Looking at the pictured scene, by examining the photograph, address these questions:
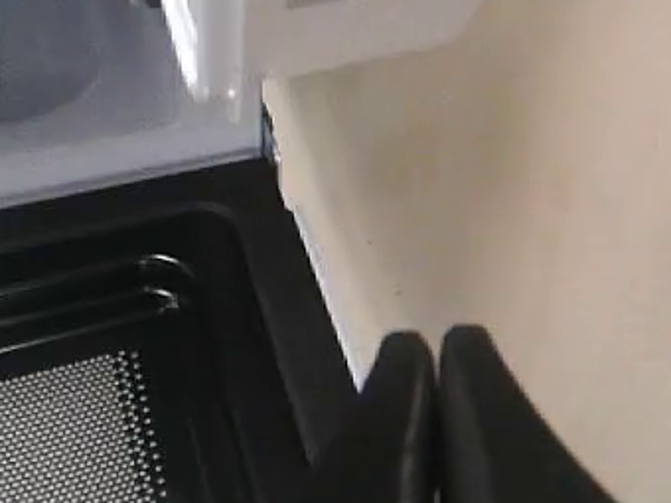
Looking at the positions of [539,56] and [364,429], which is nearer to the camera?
[364,429]

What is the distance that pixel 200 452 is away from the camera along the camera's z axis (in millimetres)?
331

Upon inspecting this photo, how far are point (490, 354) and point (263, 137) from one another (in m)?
0.287

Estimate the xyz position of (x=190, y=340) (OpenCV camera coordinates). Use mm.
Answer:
(-50, 30, 353)

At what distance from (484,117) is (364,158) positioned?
10.9 cm

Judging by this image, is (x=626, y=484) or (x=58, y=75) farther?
(x=58, y=75)

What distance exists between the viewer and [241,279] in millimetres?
353

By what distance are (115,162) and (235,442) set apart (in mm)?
118

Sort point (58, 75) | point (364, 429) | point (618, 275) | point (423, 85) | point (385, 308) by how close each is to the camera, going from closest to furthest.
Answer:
point (364, 429)
point (618, 275)
point (423, 85)
point (385, 308)
point (58, 75)

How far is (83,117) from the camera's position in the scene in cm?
37.8

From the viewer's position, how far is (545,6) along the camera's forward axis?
0.165m

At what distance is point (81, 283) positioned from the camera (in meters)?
0.359

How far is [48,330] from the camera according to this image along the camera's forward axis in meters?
0.356

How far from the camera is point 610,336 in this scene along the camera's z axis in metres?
0.172

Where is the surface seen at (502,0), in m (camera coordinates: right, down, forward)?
(0.032, -0.048, 0.182)

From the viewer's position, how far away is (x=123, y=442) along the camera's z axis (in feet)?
1.096

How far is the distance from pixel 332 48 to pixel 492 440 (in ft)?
0.386

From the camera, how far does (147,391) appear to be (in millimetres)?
344

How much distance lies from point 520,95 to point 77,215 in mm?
223

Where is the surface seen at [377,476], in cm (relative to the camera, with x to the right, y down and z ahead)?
(0.4, 1.9, 8.5)

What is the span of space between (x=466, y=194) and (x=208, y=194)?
0.545 ft

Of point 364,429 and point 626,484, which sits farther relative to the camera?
point 626,484

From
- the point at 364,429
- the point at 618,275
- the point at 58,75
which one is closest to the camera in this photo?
the point at 364,429
